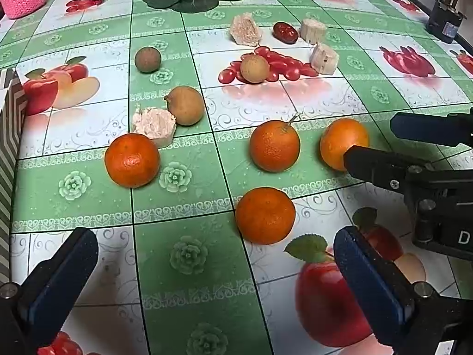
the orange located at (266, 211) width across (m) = 0.03
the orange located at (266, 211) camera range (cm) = 13
